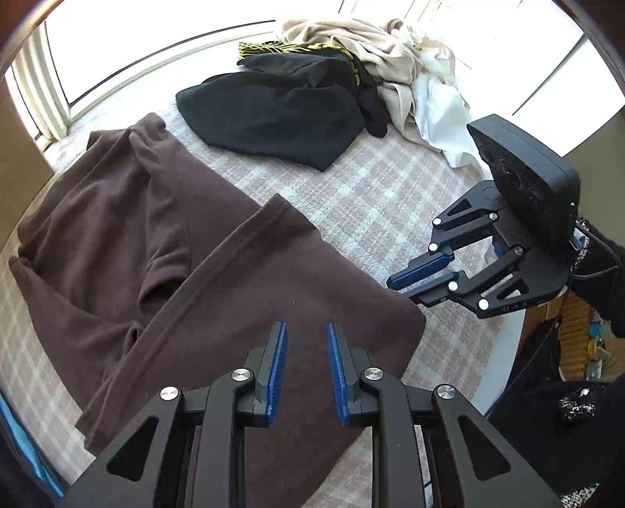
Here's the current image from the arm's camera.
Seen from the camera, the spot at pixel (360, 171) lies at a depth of 10.0 in.
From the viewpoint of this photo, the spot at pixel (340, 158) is 10.0 in away.
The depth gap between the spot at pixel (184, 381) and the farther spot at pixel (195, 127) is 3.8 in.
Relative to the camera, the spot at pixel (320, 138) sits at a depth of 9.5 in.
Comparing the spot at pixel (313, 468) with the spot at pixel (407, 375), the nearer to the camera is the spot at pixel (313, 468).
